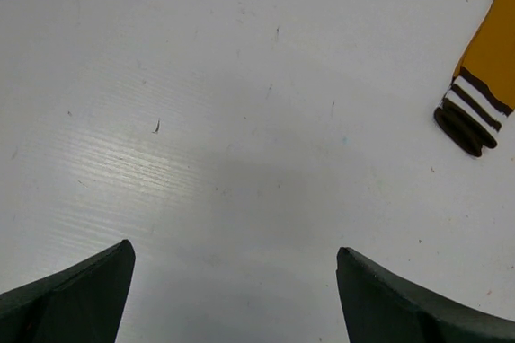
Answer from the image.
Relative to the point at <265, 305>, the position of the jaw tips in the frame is higher.
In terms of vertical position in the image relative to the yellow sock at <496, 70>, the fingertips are further down.
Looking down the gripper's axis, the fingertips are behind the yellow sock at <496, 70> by 27.9 cm.
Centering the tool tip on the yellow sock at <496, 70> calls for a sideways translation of 27.0 cm to the right.
